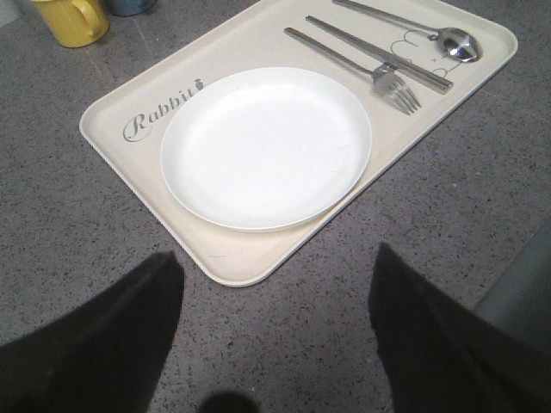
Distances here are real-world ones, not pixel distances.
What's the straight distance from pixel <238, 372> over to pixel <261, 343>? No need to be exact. Roughly 23 mm.
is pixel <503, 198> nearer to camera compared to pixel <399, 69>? Yes
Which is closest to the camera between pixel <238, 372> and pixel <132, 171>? Closer: pixel <238, 372>
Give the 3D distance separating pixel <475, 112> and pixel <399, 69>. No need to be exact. 85 mm
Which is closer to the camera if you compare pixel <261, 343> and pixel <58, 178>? pixel <261, 343>
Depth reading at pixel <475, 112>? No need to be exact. The camera is 382 mm from pixel <475, 112>.
